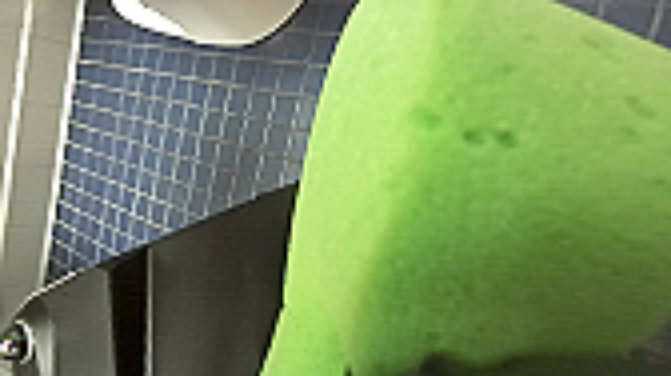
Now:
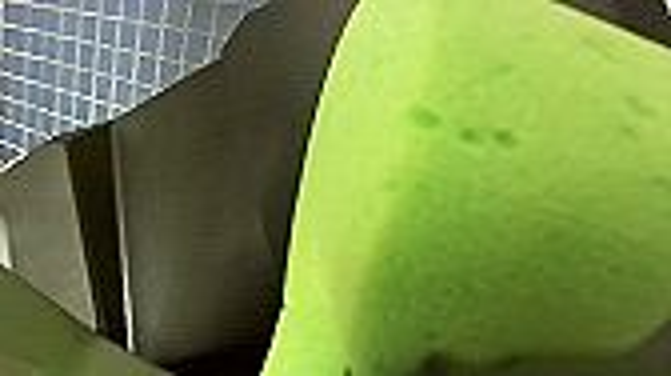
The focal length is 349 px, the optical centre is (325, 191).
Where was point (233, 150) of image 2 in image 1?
[245, 293]
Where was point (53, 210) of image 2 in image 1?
[94, 327]
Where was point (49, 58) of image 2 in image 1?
[105, 153]
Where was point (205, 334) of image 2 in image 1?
out of view
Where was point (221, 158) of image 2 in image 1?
[235, 298]
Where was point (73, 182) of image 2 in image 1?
[112, 305]
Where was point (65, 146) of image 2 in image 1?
[109, 272]
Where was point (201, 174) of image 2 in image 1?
[218, 309]
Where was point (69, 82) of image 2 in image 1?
[119, 175]
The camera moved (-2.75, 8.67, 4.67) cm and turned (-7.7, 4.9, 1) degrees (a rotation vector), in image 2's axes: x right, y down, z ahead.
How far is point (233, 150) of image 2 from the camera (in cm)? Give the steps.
Match in image 1: (245, 293)
Lens distortion: small
With the camera's turn undone = (245, 293) rotated by (7.7, -4.9, -1) degrees = (217, 247)
Parallax in y = 247 - 150 = 97 px
Pixels from centre = 247 - 191 = 56 px
Depth = (focal length × move down - pixels from centre × move ahead) / parallax = (349 × 8.67 - 56 × 4.67) / 97 = (3025.83 - 261.52) / 97 = 2764.31 / 97 = 28.5 cm
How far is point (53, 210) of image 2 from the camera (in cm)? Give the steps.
Match in image 1: (94, 327)
Lens distortion: small
With the camera's turn undone = (94, 327) rotated by (7.7, -4.9, -1) degrees = (62, 286)
Parallax in y = 286 - 210 = 76 px
Pixels from centre = 286 - 191 = 95 px
Depth = (focal length × move down - pixels from centre × move ahead) / parallax = (349 × 8.67 - 95 × 4.67) / 76 = (3025.83 - 443.65) / 76 = 2582.18 / 76 = 34.0 cm
